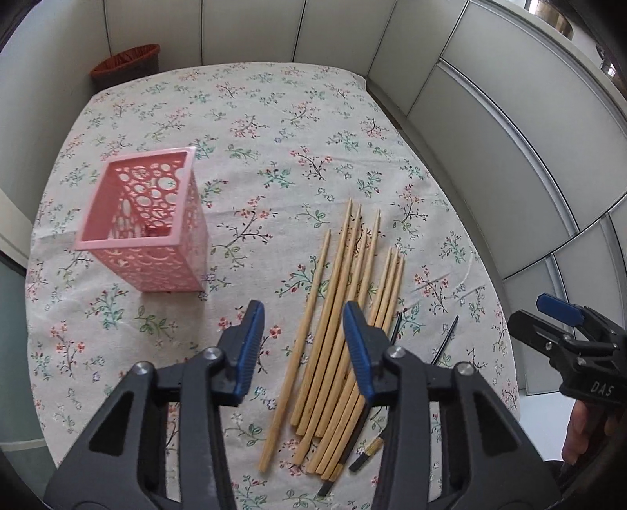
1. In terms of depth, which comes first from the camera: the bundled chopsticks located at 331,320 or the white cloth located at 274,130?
the bundled chopsticks
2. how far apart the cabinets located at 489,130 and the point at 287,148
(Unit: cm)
65 centimeters
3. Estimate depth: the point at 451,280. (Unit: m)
0.25 meters
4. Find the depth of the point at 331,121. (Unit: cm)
34 centimeters
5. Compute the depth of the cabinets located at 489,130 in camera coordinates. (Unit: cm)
49 centimeters
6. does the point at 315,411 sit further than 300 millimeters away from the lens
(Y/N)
N
